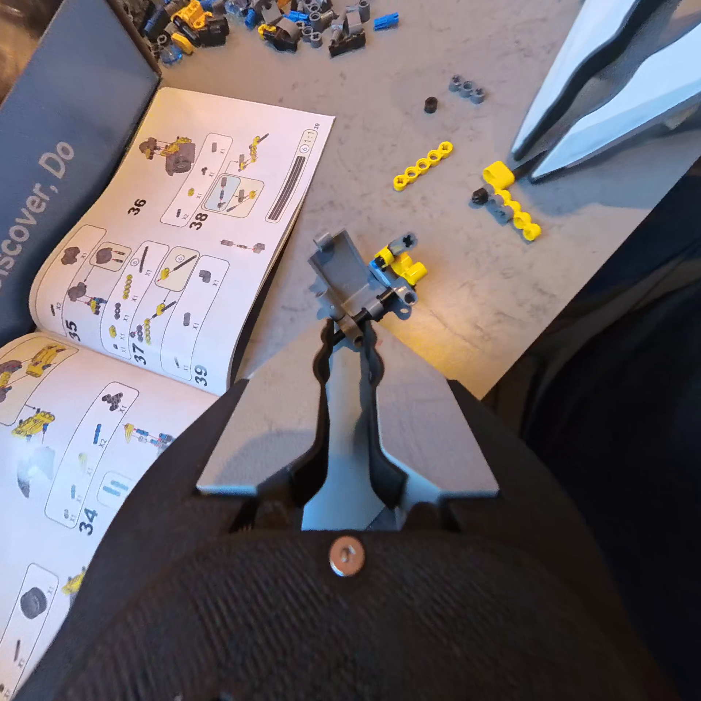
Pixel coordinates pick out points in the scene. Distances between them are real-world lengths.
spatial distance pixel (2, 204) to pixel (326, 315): 0.17 metres.
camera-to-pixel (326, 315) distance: 0.16 metres.
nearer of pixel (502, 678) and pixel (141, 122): Pixel (502, 678).
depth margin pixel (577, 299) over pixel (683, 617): 0.14 metres.
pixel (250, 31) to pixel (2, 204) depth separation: 0.06 metres.
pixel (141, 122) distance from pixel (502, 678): 0.30 metres.
